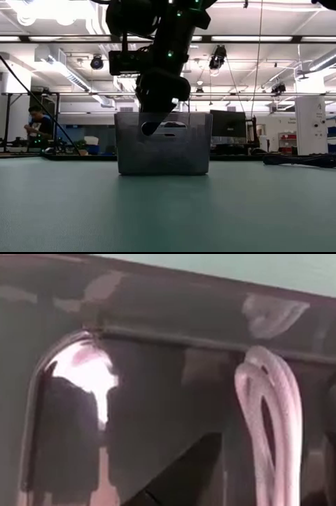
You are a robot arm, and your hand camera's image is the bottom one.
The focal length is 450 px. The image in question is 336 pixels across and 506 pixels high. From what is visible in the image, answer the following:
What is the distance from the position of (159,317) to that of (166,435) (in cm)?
4.1

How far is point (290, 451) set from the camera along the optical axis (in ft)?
0.371

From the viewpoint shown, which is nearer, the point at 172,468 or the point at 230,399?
the point at 172,468

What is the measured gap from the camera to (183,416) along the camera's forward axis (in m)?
0.148

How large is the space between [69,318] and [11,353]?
0.066 ft

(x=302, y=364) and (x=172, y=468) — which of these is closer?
(x=172, y=468)

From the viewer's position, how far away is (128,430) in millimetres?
147

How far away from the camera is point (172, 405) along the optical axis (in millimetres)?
148

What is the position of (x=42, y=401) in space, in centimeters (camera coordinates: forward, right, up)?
(14.6, -3.8, -0.7)

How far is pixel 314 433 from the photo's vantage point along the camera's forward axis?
0.495 ft

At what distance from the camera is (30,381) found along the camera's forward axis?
145 millimetres

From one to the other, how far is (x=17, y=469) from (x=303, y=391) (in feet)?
0.314

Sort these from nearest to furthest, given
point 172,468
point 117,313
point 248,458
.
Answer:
point 172,468 < point 117,313 < point 248,458

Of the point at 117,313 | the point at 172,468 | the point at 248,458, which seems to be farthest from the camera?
the point at 248,458

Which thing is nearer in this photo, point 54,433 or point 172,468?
point 172,468

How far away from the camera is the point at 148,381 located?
14.7cm

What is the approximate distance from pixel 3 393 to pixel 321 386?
0.103 m

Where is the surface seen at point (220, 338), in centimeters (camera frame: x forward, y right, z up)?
(14.3, 1.7, 1.4)

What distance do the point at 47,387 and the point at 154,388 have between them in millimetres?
33

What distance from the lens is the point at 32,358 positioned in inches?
5.67

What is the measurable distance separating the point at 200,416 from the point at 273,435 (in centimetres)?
3.3

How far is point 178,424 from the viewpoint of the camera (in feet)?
0.486

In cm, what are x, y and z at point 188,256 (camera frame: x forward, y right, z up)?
(14.6, 0.7, 4.0)
